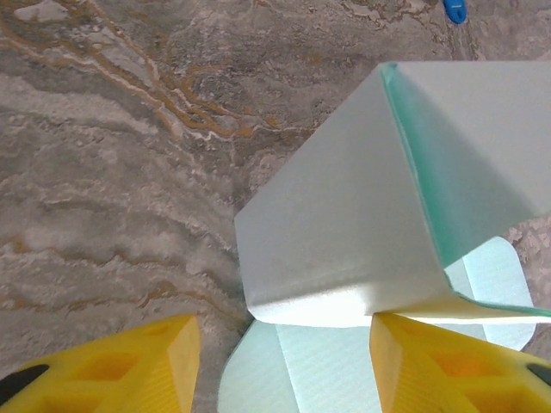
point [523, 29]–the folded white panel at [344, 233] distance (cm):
34
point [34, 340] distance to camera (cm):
11
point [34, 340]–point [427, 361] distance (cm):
12
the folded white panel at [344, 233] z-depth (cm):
8
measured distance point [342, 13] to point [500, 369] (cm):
20
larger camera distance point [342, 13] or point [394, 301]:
point [342, 13]
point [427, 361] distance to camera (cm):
6
